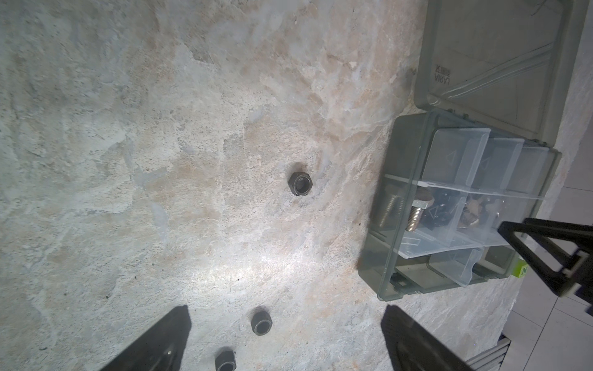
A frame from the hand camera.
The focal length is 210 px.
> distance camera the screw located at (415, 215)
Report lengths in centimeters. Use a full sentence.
The screw located at (415, 215) sits 25.1 cm from the camera.
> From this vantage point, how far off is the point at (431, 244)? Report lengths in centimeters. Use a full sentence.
The camera is separated from the point at (431, 244) by 24.5 cm.
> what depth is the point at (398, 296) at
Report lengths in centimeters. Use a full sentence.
In this image, the depth of the point at (398, 296) is roughly 25.0 cm.
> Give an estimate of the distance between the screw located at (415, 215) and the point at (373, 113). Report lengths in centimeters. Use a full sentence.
The screw located at (415, 215) and the point at (373, 113) sit about 12.6 cm from each other.
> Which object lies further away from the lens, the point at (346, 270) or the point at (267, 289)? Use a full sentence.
From the camera's viewpoint, the farther of the point at (346, 270) and the point at (267, 289) is the point at (346, 270).
